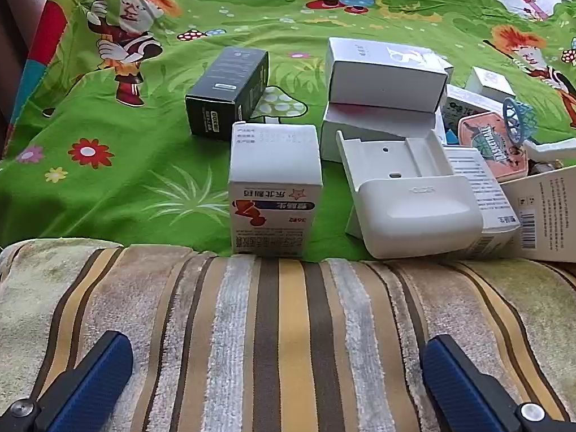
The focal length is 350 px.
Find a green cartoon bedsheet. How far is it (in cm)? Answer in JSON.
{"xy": [103, 158], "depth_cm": 22.9}
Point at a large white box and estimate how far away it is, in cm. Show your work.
Pixel: (276, 165)
Edge pixels: (228, 188), (320, 191)
Apparent span = sqrt((320 - 228)**2 + (191 - 188)**2) = 92 px
Physical span ~ 3.9 cm
Depth = focal length * physical span / apparent span = 350 * 3.9 / 92 = 14.8 cm
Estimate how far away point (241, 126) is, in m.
0.159
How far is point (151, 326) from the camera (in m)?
0.110
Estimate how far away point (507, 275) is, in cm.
14.3
